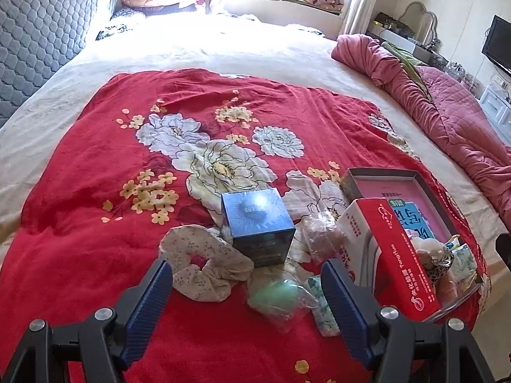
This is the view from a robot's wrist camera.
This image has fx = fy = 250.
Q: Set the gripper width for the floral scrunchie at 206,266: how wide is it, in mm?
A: 100 mm, roughly.
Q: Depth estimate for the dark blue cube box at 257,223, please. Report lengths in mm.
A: About 280 mm from the camera.
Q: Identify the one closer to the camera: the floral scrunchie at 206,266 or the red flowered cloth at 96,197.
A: The floral scrunchie is closer.
